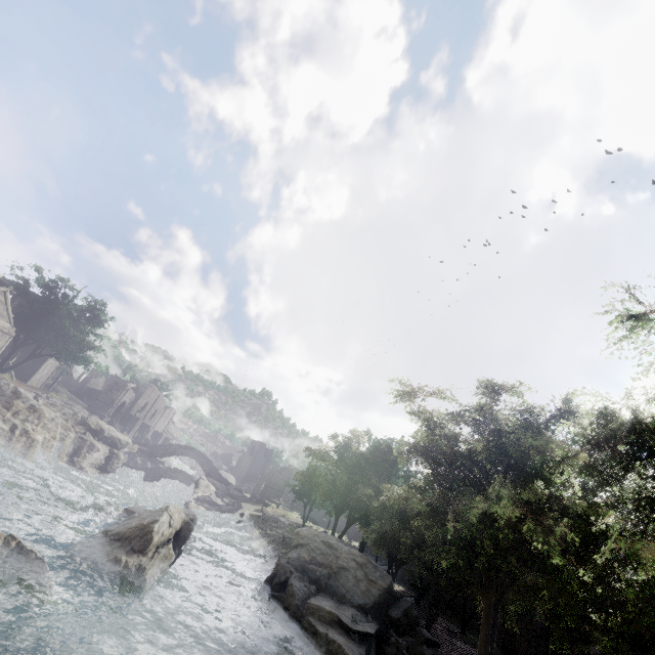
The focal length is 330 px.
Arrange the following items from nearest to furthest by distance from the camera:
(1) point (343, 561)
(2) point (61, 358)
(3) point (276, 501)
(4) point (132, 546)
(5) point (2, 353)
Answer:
(4) point (132, 546)
(1) point (343, 561)
(2) point (61, 358)
(5) point (2, 353)
(3) point (276, 501)

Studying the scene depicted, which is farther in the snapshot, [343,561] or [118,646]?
[343,561]

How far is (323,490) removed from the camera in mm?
29766

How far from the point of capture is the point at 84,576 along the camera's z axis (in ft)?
41.5

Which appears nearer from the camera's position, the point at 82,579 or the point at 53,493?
the point at 82,579

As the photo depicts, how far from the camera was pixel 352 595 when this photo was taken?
17.7 metres

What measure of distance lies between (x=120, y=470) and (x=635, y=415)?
43.1 m

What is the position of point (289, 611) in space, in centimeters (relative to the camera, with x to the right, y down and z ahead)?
(-187, 1385, 1597)

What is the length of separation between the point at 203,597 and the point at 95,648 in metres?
7.20

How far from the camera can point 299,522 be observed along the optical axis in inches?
1861

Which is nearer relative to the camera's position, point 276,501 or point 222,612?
point 222,612

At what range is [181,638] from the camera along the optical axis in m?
12.7

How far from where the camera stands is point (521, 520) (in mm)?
10352

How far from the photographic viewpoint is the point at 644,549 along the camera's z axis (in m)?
6.95

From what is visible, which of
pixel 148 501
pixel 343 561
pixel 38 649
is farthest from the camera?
pixel 148 501

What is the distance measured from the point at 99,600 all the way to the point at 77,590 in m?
0.92

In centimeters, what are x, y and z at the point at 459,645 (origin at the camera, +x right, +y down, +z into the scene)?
(821, 1983, 2044)

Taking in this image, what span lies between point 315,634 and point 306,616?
104 centimetres

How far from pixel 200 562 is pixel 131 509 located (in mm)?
5623

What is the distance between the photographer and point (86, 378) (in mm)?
62344

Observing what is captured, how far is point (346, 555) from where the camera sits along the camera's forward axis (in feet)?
64.4

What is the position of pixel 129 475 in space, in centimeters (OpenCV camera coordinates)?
(-2130, 1590, 3522)

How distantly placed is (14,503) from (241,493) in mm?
38145
